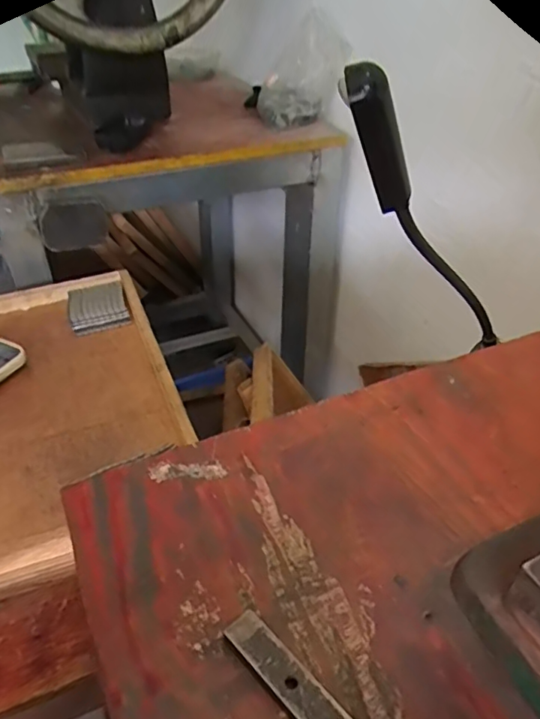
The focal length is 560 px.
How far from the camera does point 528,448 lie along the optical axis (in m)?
0.327

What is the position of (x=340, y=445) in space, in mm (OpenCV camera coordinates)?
(41, 50, 324)

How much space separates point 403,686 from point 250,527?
0.097 meters

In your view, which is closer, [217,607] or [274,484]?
[217,607]

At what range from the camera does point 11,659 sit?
44.9cm

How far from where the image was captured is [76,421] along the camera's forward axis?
21.23 inches

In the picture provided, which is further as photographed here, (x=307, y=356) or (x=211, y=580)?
(x=307, y=356)

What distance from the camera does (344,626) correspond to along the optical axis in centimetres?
24.2

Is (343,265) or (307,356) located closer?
(343,265)

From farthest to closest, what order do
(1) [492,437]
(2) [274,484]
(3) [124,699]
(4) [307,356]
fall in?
(4) [307,356], (1) [492,437], (2) [274,484], (3) [124,699]

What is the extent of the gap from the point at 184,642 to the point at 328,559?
76 mm

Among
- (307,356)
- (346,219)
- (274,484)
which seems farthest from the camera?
(307,356)

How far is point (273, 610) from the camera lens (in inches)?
9.71

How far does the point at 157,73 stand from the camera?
81.8 cm

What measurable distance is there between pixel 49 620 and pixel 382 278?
705 millimetres

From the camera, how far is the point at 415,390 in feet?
1.201

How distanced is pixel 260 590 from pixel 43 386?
0.404 m

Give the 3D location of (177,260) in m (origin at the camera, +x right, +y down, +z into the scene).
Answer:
(-0.259, -0.278, 1.558)

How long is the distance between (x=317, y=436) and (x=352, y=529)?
6.5cm

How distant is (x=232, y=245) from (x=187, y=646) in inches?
49.47

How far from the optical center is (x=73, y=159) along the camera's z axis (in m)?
0.673

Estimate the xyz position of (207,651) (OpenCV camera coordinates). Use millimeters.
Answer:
(-26, 122, 232)

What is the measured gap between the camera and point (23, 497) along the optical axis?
47.2 cm
